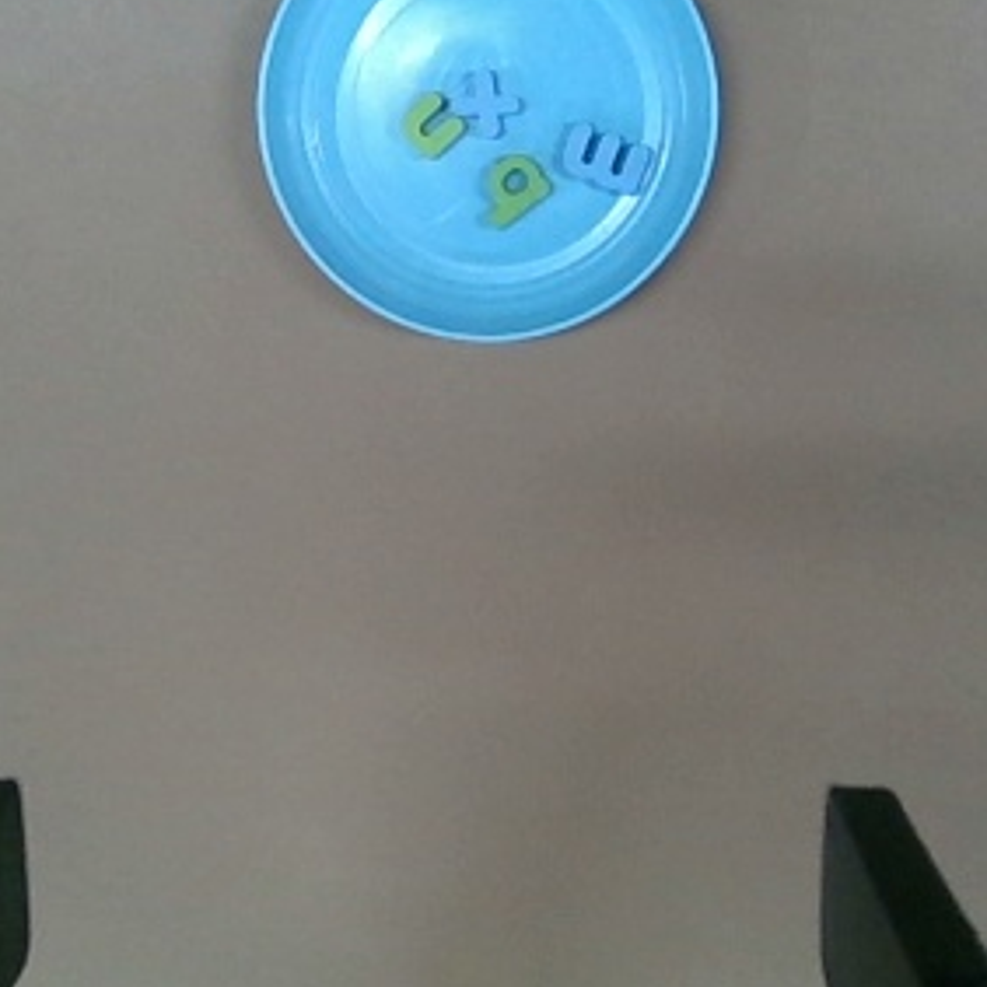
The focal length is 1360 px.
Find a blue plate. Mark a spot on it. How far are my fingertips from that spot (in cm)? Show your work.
Where the fingertips would meet: pixel (422, 863), depth ≈ 16.4 cm
Blue plate: pixel (484, 99), depth ≈ 60.6 cm
Forward = object depth − fingertip depth = 60.6 − 16.4 = 44.2 cm
Right of the fingertips ≈ 0.0 cm
Down from the fingertips ≈ -17.4 cm
Straight-line distance = √(forward² + right² + down²) = √(44.2² + 0.0² + (-17.4)²) = 47.5 cm
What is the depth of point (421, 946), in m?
0.69
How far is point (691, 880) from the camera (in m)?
0.68
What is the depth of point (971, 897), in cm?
68.3
